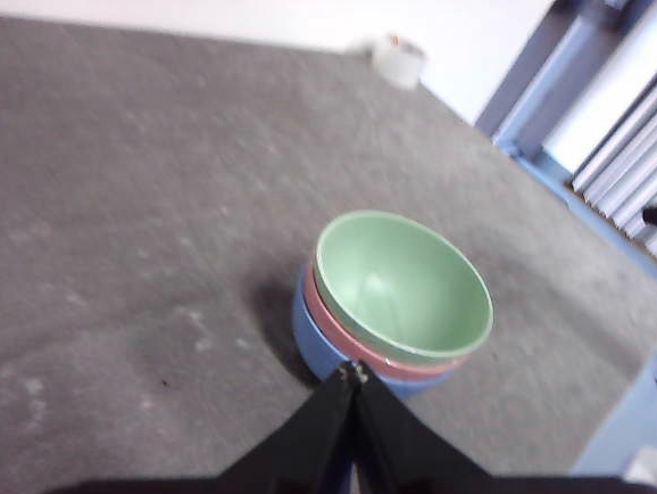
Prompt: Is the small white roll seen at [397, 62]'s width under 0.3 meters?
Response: yes

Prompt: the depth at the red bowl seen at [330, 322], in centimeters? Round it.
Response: 36 centimeters

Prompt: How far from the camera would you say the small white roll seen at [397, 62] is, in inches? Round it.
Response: 41 inches

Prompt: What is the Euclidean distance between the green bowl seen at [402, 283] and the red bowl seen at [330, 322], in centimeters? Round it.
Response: 14 centimeters

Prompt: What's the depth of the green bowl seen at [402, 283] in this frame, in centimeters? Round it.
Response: 49 centimeters

